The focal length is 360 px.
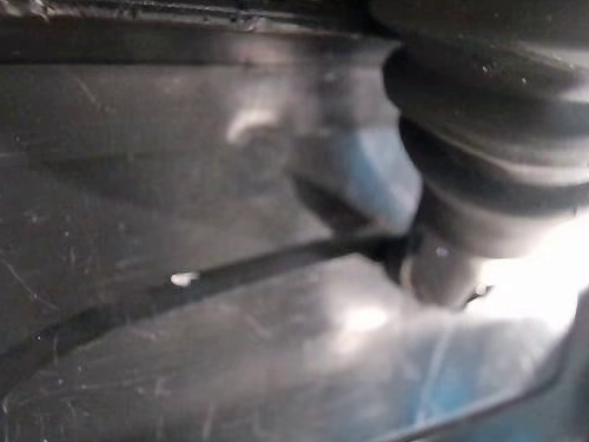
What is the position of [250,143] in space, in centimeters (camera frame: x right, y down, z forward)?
(-0.9, -1.7, 7.7)

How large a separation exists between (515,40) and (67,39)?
6.2 centimetres

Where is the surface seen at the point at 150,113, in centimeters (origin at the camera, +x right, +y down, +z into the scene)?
(-2.6, -2.0, 6.5)

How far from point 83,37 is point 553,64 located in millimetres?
65

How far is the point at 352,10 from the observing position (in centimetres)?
6.9

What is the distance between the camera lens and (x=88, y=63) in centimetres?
5.9

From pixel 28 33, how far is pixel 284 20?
40 mm

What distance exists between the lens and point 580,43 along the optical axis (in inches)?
1.54

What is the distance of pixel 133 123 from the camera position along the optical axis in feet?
0.213

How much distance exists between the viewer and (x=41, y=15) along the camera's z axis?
0.051 m

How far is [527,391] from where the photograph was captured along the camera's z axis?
0.135 meters

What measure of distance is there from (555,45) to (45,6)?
2.60 inches

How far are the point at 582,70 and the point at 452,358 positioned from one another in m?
0.102

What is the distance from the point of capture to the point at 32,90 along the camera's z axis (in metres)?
0.057

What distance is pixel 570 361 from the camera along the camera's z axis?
0.140m

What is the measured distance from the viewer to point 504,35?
43mm

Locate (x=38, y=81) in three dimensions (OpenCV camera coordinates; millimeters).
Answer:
(-41, -22, 57)
